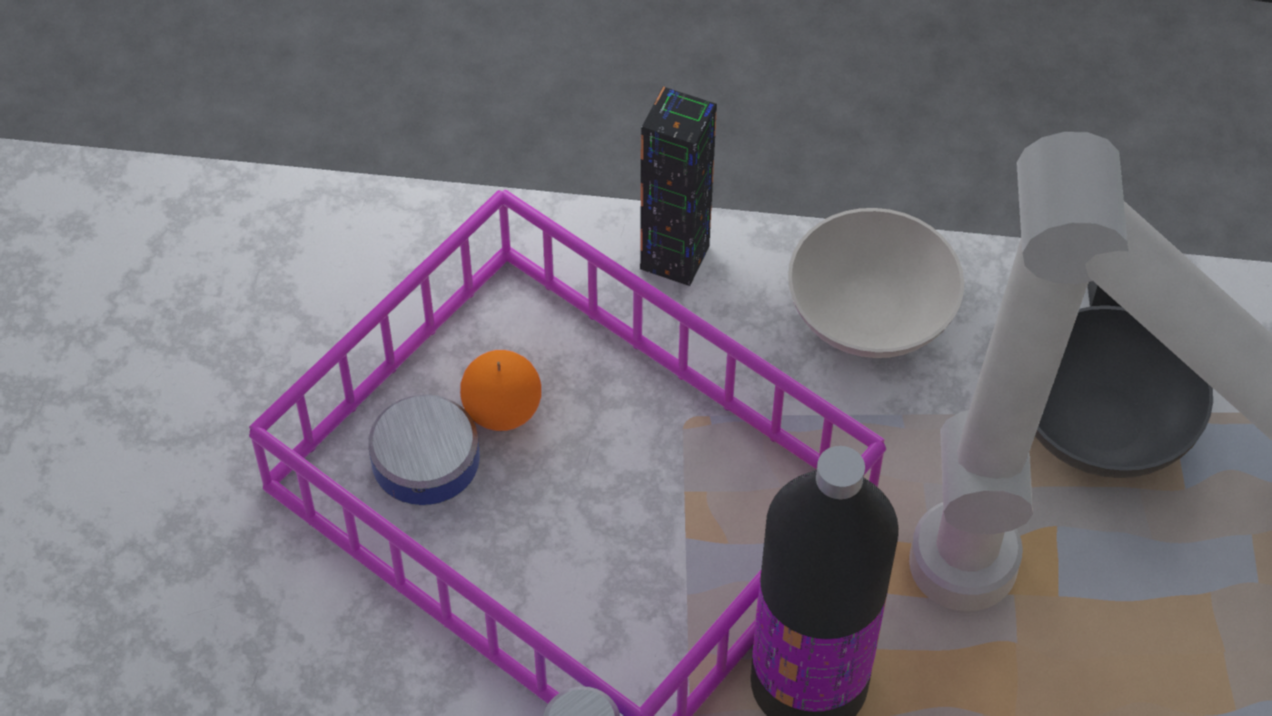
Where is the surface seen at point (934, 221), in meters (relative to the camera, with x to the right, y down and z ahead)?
(0.384, -0.176, 3.050)

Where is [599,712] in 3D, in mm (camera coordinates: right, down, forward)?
(-25, 240, 1600)

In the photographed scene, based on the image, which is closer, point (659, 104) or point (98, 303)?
point (659, 104)

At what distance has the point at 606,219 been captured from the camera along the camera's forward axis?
6.544 ft

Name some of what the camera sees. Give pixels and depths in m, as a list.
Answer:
- bottle [822, 590]: 1.549 m
- bowl [1121, 399]: 1.893 m

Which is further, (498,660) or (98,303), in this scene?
(98,303)

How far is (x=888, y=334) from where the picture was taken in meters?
1.93

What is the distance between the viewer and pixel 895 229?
6.406 ft

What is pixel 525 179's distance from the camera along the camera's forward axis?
3085 mm

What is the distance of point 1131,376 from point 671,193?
39.8cm

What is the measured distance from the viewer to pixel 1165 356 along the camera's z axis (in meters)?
1.89

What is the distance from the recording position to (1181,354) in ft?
4.69

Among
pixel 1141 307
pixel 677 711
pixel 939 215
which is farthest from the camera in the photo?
pixel 939 215

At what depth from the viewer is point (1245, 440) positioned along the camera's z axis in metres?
1.88

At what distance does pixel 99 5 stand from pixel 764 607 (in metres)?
1.93

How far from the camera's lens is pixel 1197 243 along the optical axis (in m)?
3.03

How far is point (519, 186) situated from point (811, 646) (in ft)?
5.06

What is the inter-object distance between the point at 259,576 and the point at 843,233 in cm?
55.2
